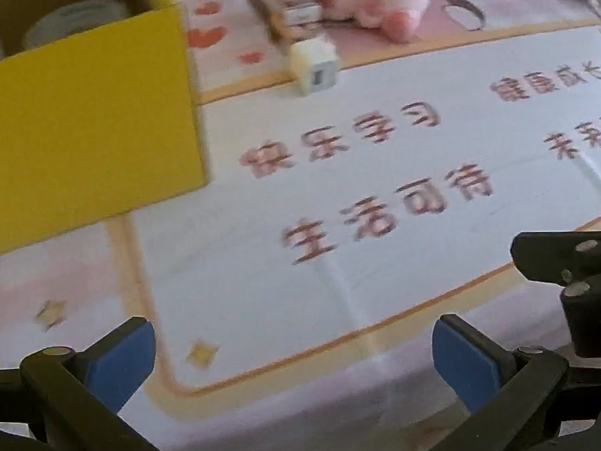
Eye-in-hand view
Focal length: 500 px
<question>Is this statement false or true: the white tape roll is not to the left of the small silver packet seen at column 290, row 4?</question>
<answer>false</answer>
<question>Suppose the white tape roll was accidentally set down in the small silver packet seen at column 290, row 4's spot. To return it, should it go right or left in this view?</question>
<answer>left</answer>
